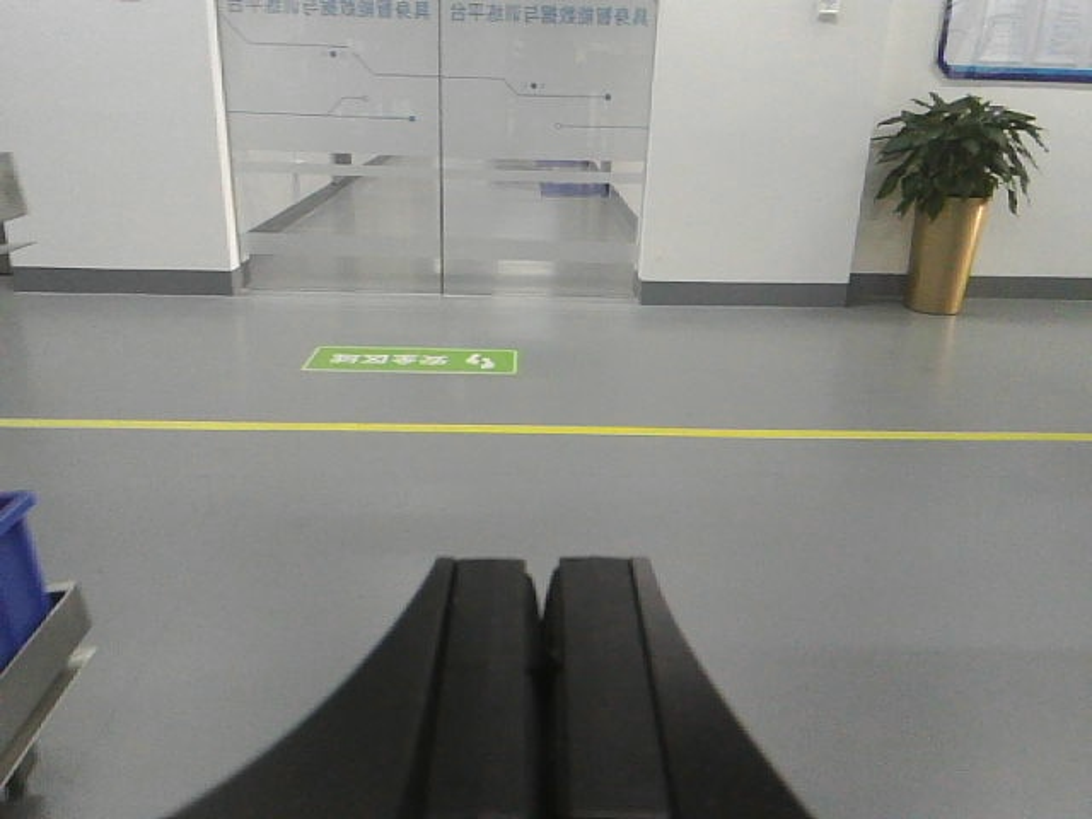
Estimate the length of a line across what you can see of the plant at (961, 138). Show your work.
True span ≈ 43.6 cm
Edge pixels: (960, 100), (963, 199)
Span in the image = sqrt((963 - 960)^2 + (199 - 100)^2) = 99 px
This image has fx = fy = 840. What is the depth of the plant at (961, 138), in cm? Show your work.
Distance from the camera = focal length * true span / span in the image = 840 * 43.6 / 99 = 369.9 cm
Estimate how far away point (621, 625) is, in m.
0.12
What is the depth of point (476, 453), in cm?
235.3
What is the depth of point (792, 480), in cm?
222.6
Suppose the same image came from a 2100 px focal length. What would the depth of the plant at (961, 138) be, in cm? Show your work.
Distance from the camera = focal length * true span / span in the image = 2100 * 43.6 / 99 = 924.8 cm
